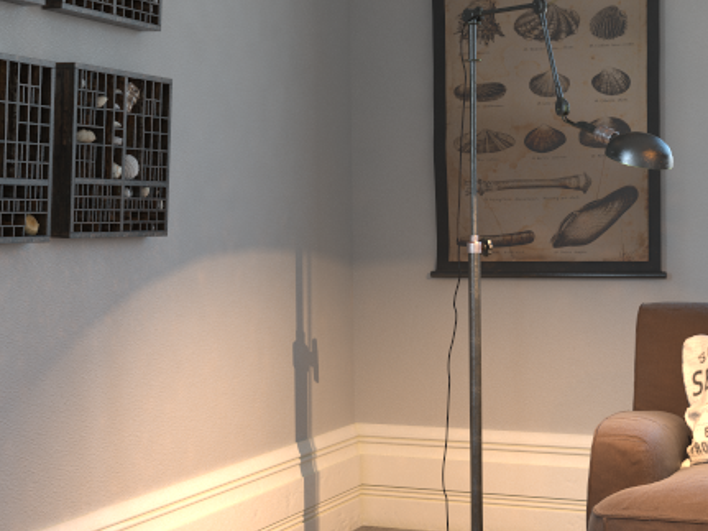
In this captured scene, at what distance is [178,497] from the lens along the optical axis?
12.9ft

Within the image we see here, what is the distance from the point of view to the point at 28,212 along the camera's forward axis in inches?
127

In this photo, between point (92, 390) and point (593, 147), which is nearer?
point (92, 390)

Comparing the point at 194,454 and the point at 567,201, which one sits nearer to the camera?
the point at 194,454

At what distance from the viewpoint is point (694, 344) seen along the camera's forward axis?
4.06m

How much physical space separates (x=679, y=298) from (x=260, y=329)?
1361mm

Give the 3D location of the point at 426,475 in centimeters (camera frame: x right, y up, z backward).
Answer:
(25, -72, -505)

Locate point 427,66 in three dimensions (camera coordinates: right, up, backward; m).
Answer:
(0.25, 0.69, -5.05)

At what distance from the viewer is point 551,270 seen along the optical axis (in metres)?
4.87

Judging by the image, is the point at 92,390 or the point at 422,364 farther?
the point at 422,364

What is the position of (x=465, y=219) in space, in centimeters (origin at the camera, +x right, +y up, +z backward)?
(38, 16, -498)

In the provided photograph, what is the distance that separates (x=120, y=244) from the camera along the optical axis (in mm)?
3710

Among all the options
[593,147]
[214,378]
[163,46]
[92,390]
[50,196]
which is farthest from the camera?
[593,147]

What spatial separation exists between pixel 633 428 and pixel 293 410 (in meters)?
1.33

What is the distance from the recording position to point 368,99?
5135 millimetres

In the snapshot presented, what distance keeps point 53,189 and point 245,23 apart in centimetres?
118

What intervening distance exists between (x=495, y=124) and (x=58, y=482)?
7.00ft

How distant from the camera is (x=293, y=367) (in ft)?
15.4

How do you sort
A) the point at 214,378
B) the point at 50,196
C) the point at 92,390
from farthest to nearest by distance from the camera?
the point at 214,378 > the point at 92,390 > the point at 50,196

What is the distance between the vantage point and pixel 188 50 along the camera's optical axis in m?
4.04

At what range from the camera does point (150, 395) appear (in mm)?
3851

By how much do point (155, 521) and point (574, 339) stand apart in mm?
1691

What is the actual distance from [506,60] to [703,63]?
633mm
